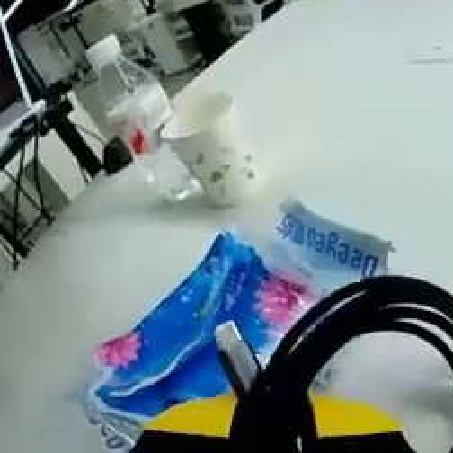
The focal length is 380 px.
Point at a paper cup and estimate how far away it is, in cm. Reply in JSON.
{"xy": [205, 137], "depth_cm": 28.6}
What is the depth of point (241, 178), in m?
0.321
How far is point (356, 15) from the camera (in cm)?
66.3
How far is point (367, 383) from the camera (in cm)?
17.3
